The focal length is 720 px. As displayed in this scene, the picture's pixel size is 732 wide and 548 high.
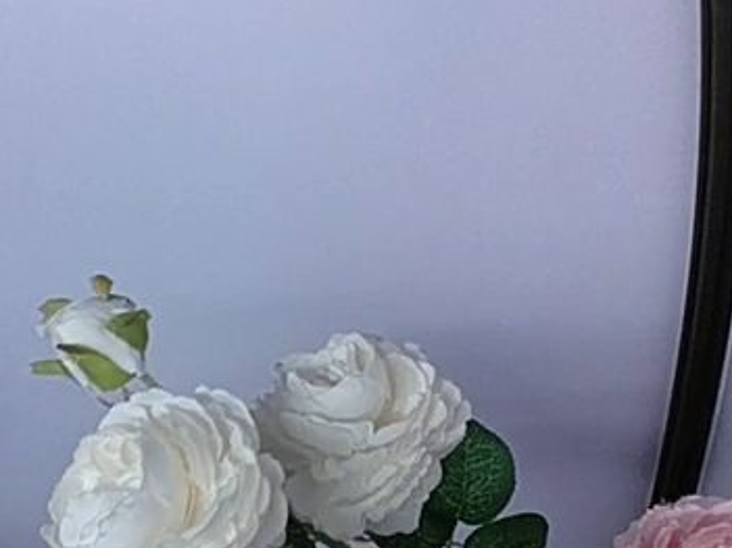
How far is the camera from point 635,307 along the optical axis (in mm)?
528

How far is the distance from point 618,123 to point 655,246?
0.097 m

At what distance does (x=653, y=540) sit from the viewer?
0.191 m

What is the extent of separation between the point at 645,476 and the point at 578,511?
0.068m

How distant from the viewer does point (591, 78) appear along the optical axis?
46.9cm

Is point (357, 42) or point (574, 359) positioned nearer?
point (357, 42)

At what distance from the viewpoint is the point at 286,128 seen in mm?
485

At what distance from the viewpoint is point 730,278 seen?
48.3 cm

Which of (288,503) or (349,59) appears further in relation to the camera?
(349,59)

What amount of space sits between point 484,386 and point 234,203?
23.8 cm

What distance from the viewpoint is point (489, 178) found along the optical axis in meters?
0.496

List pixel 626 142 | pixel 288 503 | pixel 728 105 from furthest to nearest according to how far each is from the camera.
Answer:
pixel 626 142, pixel 728 105, pixel 288 503

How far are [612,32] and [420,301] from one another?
0.240 meters

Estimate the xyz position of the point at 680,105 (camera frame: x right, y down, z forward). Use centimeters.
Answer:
(22.6, -12.4, 47.3)

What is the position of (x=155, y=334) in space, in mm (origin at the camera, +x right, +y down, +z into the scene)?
(-165, 46, 542)

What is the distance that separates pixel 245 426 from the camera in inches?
7.44

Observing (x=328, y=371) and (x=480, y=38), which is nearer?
(x=328, y=371)

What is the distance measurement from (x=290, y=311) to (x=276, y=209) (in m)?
0.080

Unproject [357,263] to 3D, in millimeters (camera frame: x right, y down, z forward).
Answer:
(-6, -7, 520)

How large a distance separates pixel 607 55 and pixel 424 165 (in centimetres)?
15.2

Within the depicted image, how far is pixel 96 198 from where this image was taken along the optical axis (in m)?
0.502

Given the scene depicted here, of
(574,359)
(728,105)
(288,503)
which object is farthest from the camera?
(574,359)

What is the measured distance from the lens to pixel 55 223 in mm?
509
